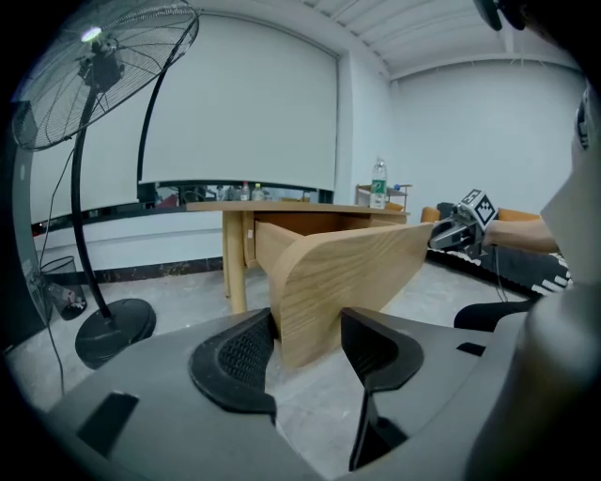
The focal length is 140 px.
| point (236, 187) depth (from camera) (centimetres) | 100.3 |
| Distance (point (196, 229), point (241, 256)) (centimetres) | 73.1 |
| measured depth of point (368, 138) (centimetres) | 130.8 |
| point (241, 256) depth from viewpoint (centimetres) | 26.8 |
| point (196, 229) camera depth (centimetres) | 75.6 |
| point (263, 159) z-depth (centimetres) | 102.8 |
